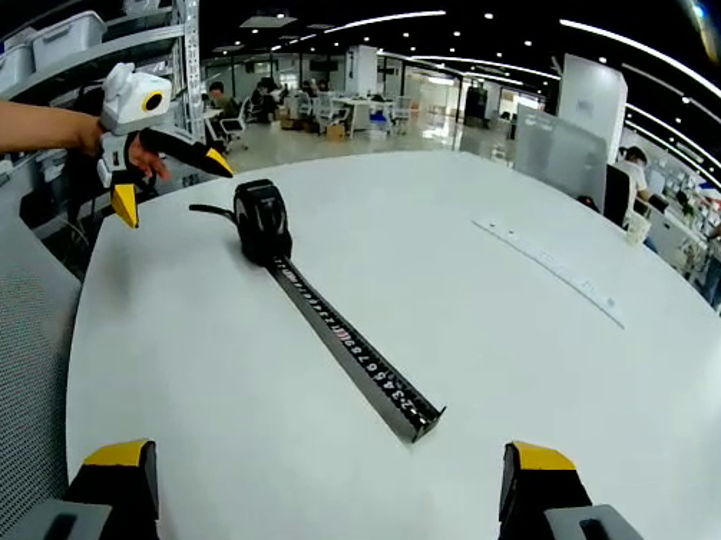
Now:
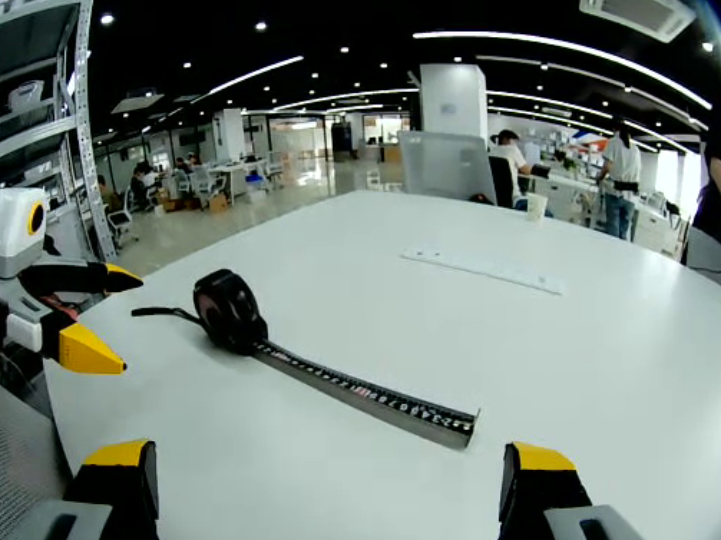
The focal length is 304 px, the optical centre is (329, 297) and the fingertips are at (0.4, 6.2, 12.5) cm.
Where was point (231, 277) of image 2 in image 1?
[268, 187]
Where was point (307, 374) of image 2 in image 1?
[303, 299]
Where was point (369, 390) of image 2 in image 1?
[349, 335]
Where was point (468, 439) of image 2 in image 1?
[416, 433]
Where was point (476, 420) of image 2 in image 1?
[439, 417]
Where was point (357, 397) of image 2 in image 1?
[335, 339]
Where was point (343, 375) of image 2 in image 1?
[334, 312]
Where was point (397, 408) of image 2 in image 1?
[364, 366]
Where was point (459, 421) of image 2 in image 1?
[419, 409]
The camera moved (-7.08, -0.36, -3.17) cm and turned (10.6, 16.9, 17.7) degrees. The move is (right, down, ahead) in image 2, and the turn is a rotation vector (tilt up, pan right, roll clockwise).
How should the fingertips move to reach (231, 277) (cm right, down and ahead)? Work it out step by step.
In image 1: (268, 187)
Lens distortion: small
With the camera's turn undone = (268, 187) rotated by (-10.6, -16.9, -17.7) degrees = (146, 277)
Parallax in x = 146 - 231 = -85 px
Pixels from centre = 146 - 329 = -183 px
Depth = (focal length × move right - pixels from centre × move ahead) / parallax = (304 × (-7.08) - (-183) × (-3.17)) / (-85) = (-2152.32 - 580.11) / (-85) = -2732.43 / (-85) = 32.1 cm
Right of the camera ≈ -10.8 cm
Down from the camera ≈ -2.3 cm
Offset = (right, down, depth) - fingertips = (-10.8, -2.3, 32.1) - (0.4, 6.2, 12.5) = (-11.2, -8.5, 19.6) cm
Would the fingertips close on that exact spot? no
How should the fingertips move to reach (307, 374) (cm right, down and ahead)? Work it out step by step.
In image 1: (303, 299)
Lens distortion: small
With the camera's turn undone = (303, 299) rotated by (-10.6, -16.9, -17.7) degrees = (218, 381)
Parallax in x = 218 - 307 = -89 px
Pixels from centre = 218 - 329 = -111 px
Depth = (focal length × move right - pixels from centre × move ahead) / parallax = (304 × (-7.08) - (-111) × (-3.17)) / (-89) = (-2152.32 - 351.87) / (-89) = -2504.19 / (-89) = 28.1 cm
Right of the camera ≈ -2.1 cm
Down from the camera ≈ 7.3 cm
Offset = (right, down, depth) - fingertips = (-2.1, 7.3, 28.1) - (0.4, 6.2, 12.5) = (-2.5, 1.1, 15.6) cm
Would the fingertips close on that exact spot? no
